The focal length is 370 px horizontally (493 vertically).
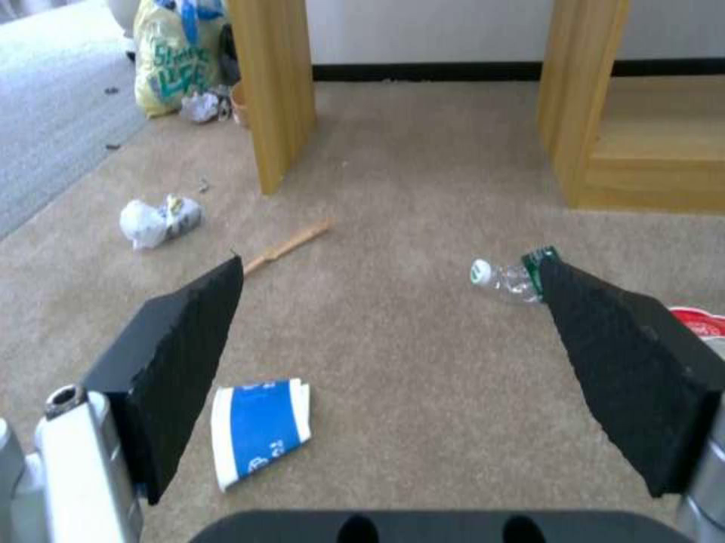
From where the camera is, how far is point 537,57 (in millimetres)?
1193

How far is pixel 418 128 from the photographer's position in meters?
1.040

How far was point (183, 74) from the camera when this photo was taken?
3.922 ft

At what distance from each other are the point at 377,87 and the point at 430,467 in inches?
42.36

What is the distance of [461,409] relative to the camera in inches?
18.91

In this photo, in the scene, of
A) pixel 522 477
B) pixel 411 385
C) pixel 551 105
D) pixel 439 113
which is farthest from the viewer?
pixel 439 113

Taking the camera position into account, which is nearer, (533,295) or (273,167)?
(533,295)

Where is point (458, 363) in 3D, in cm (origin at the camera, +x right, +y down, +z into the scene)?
(13.9, 10.0, 52.8)

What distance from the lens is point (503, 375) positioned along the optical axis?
0.508m

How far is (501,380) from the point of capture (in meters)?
0.504

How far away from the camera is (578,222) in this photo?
0.713 m

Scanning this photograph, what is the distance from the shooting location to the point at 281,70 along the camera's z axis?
87.7 cm

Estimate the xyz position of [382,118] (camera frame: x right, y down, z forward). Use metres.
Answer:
(0.059, -0.349, 1.105)

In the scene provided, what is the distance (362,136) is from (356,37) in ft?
1.298

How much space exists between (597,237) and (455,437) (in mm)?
444

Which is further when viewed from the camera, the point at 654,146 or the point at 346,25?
the point at 346,25

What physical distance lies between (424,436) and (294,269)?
0.343 m
